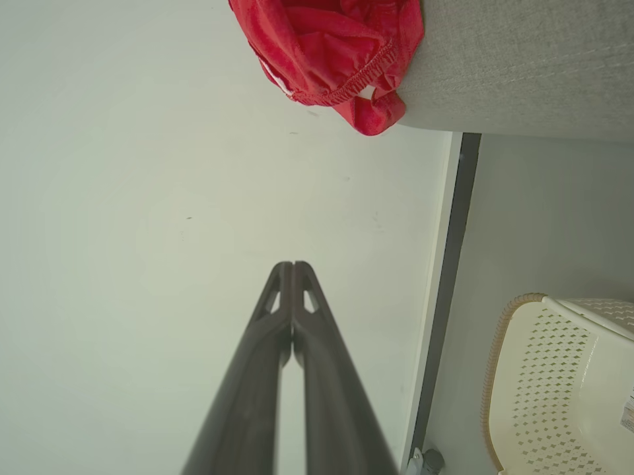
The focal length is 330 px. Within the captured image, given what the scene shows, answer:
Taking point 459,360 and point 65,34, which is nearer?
point 65,34

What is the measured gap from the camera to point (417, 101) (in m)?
0.313

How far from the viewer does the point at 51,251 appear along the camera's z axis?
59.9cm

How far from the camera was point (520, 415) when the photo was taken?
0.484 m

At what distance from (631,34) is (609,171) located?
402 millimetres

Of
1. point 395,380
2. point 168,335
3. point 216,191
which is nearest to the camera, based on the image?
point 216,191

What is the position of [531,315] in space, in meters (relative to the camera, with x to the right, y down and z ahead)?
(0.285, 0.104, 0.423)

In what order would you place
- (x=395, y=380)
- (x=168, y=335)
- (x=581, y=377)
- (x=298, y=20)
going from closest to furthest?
(x=298, y=20) < (x=581, y=377) < (x=168, y=335) < (x=395, y=380)

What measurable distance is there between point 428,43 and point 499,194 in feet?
1.568

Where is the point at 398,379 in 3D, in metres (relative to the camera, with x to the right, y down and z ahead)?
(0.226, 0.389, 0.864)

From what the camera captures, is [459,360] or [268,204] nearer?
[268,204]

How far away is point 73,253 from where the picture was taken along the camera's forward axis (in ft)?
1.996

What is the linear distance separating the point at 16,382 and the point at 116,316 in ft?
1.038

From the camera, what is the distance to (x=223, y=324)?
0.724 meters

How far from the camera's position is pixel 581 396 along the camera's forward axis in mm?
469

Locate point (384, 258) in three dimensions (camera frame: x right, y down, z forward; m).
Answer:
(0.150, 0.048, 0.721)

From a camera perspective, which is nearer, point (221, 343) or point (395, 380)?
point (221, 343)

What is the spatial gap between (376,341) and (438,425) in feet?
1.077

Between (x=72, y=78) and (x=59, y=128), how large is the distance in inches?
3.33

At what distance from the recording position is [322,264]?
70.2 centimetres

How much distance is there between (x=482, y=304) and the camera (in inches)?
27.18

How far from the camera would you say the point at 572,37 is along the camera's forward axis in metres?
0.150

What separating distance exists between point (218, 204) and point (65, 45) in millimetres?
337
